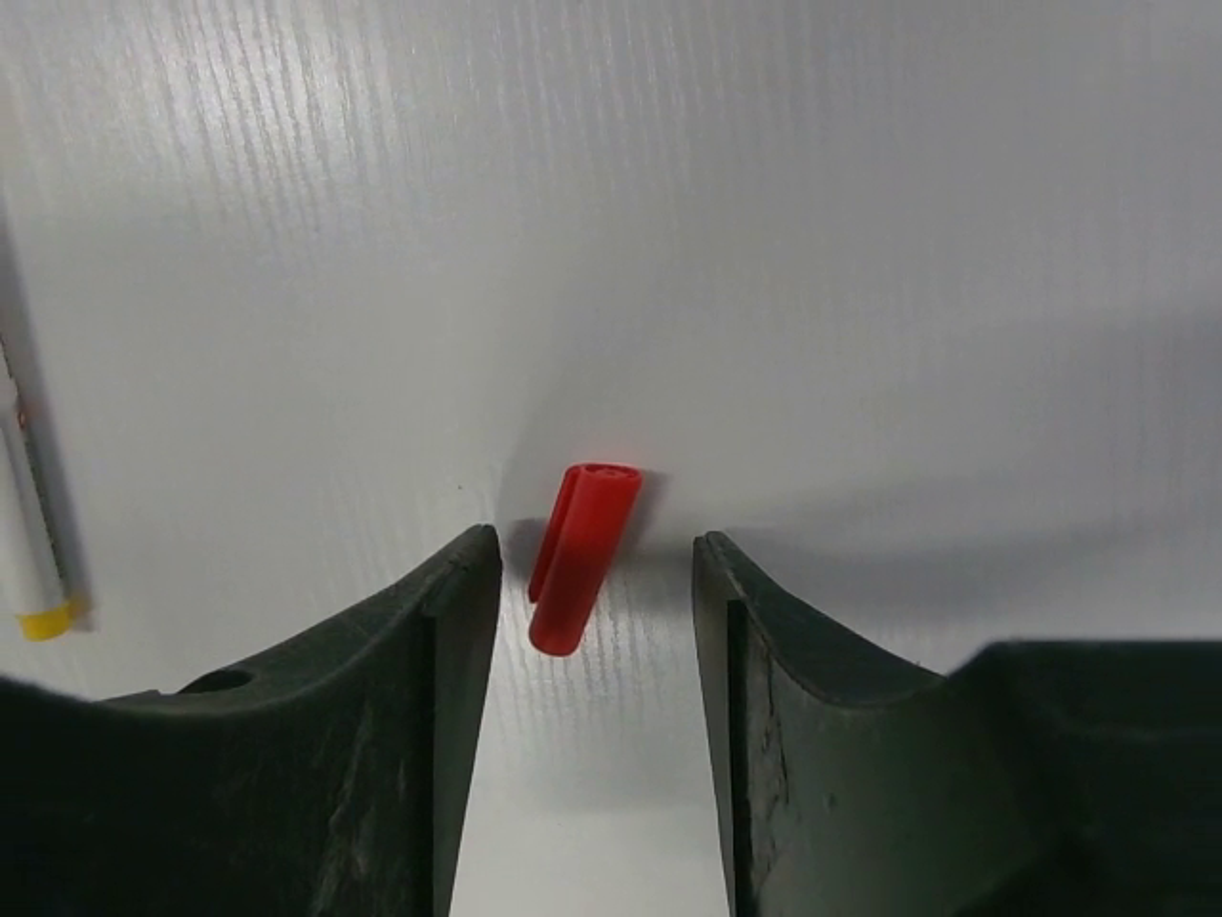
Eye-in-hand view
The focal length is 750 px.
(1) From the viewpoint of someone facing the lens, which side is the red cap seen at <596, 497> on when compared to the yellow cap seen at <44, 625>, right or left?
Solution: Left.
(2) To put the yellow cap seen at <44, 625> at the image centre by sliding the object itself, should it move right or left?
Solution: Right.
